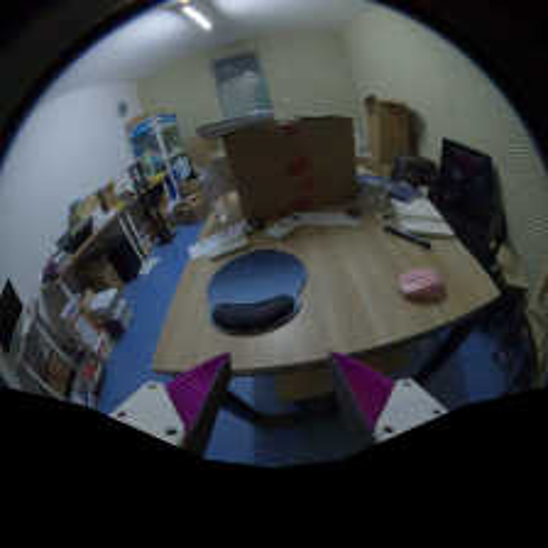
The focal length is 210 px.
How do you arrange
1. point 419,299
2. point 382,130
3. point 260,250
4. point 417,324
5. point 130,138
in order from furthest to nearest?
point 130,138
point 382,130
point 260,250
point 419,299
point 417,324

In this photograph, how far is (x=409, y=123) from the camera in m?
1.550

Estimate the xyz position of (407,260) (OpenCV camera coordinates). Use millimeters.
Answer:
(310, -30, 429)

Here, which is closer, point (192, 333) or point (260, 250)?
point (192, 333)

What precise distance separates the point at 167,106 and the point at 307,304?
4390 mm

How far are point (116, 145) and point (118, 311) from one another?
2712 mm

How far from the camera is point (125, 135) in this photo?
7.489 ft

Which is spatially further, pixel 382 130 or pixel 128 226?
pixel 128 226

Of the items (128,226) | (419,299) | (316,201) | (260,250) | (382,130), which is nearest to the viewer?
(419,299)

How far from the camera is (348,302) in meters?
0.384

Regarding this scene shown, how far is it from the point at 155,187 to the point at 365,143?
3332 mm

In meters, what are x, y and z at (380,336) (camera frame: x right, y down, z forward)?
(0.175, 0.104, 0.312)

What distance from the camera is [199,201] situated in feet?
8.868

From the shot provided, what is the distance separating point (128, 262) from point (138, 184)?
1038 mm

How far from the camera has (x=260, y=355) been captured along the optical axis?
0.336 metres

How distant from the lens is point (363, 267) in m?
0.443

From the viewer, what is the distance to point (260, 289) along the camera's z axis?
451 millimetres

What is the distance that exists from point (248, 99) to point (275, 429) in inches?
167.25

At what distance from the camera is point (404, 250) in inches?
17.92

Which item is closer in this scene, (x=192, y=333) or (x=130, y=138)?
(x=192, y=333)

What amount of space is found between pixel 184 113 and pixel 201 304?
4.067 metres

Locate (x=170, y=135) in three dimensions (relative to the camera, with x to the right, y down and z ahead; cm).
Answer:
(-182.8, -241.2, 282.2)

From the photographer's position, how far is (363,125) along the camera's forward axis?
115.62 inches
